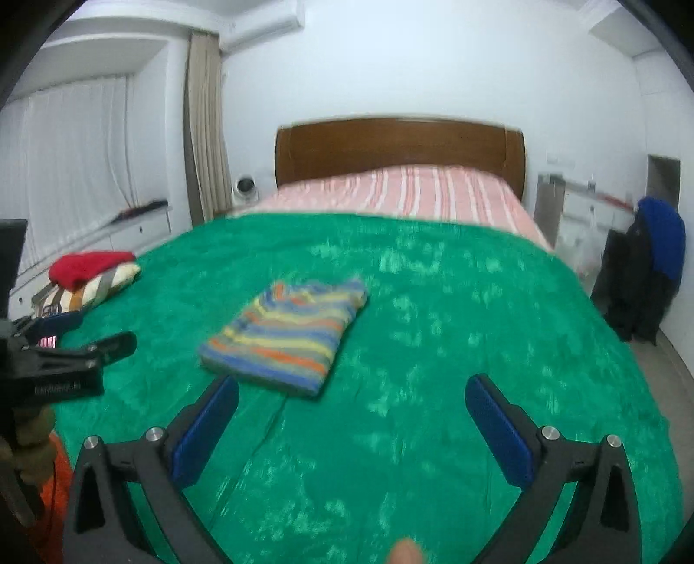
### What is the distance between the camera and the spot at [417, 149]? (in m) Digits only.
1.46

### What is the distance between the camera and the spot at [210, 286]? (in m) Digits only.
0.55

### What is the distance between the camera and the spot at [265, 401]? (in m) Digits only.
0.28

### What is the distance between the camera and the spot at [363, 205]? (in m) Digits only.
1.30

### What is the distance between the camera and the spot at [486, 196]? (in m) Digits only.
1.20

